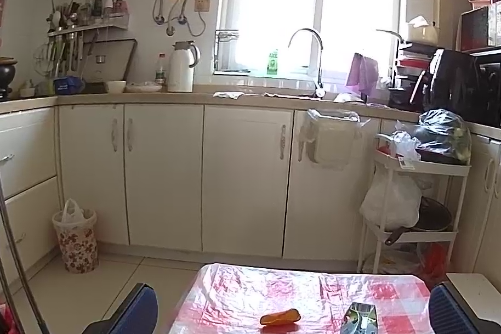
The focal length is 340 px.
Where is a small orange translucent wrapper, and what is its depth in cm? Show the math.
Location: (289, 316)
Edge pixels: (259, 323), (299, 313)
Span in the image = sqrt((299 - 259)^2 + (323 - 313)^2) = 41 px
True span: about 7.1 cm
Depth = focal length * true span / span in the image = 340 * 7.1 / 41 = 58.9 cm
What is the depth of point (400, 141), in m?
1.120
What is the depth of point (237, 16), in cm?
179.7
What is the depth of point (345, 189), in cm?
141.4
